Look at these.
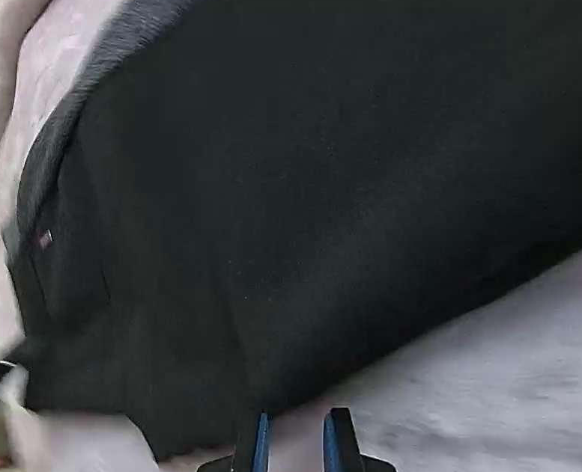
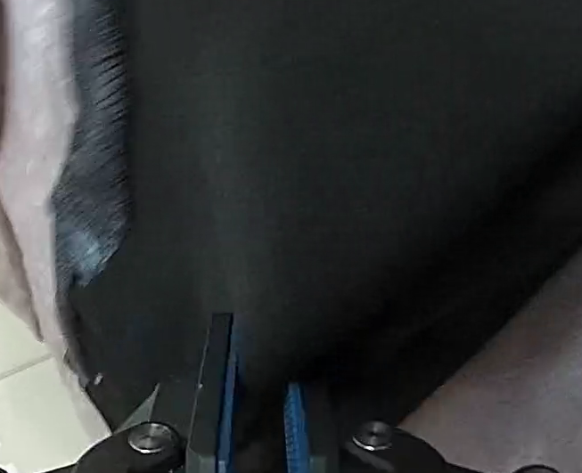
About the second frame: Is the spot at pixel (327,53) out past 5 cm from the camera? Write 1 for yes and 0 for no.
1

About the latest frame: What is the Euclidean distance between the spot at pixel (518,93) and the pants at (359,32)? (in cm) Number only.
2.7

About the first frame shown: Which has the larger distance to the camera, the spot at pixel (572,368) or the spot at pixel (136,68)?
spot at pixel (136,68)

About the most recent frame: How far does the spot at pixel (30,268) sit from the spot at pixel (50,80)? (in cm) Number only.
34.5

